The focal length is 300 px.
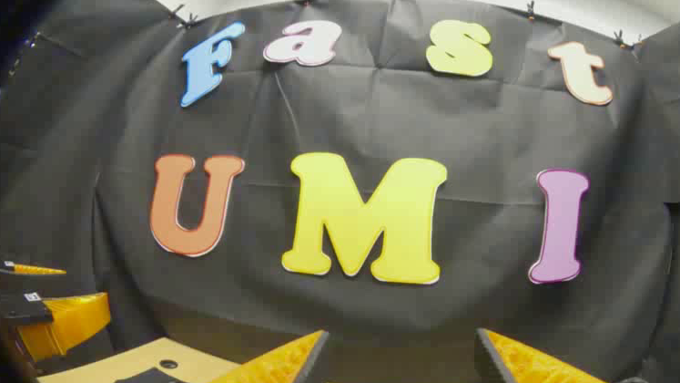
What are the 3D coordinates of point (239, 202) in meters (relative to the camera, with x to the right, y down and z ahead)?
(-0.234, 0.025, 0.648)

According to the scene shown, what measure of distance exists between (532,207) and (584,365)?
0.540 metres

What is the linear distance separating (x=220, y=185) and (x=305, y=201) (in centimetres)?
23.3

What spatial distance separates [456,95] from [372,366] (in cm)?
75.6

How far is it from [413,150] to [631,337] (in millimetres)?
852

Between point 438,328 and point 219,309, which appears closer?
point 438,328

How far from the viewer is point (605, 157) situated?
1.694 feet

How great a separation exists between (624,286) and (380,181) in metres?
0.717

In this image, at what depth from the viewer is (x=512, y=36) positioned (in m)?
0.655

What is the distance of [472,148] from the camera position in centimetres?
59.3

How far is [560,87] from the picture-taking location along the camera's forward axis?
1.935 ft

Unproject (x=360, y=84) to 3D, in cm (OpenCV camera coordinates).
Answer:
(3.8, -30.0, 67.7)

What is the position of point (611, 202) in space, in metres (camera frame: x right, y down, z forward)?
(0.675, 0.014, 0.498)

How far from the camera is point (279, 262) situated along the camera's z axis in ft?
1.961

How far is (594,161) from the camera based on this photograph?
0.522m

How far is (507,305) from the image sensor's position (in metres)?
0.512

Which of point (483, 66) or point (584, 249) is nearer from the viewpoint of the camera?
point (584, 249)

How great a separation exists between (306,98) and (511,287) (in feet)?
2.248

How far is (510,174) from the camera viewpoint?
566mm

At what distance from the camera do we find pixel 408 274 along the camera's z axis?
0.549 metres
